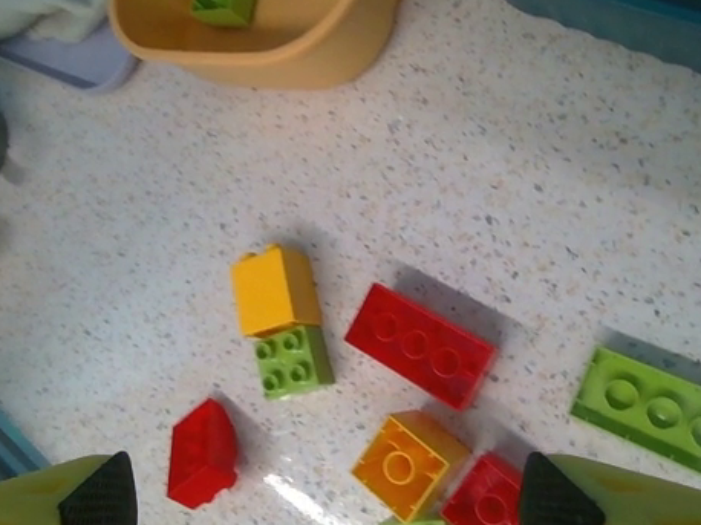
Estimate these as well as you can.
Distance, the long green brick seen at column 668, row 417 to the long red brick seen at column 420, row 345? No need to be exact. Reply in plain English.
The real-world distance between the long green brick seen at column 668, row 417 and the long red brick seen at column 420, row 345 is approximately 101 millimetres.

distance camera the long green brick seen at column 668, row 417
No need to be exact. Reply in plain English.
In this image, the depth of the long green brick seen at column 668, row 417 is roughly 239 millimetres.

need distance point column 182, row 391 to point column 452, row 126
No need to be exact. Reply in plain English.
Measured point to point, point column 182, row 391 and point column 452, row 126 are 212 millimetres apart.

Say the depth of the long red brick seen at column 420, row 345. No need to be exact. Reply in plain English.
The estimated depth of the long red brick seen at column 420, row 345 from the camera is 271 millimetres.

